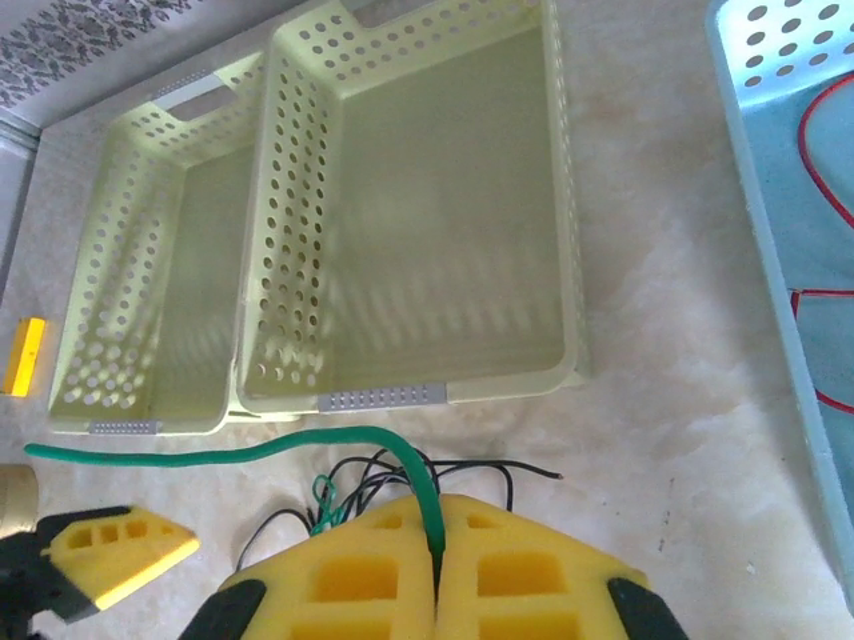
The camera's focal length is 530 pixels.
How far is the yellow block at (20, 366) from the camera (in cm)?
60.5
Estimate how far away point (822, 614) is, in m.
0.235
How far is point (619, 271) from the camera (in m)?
0.314
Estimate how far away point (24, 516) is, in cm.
52.4
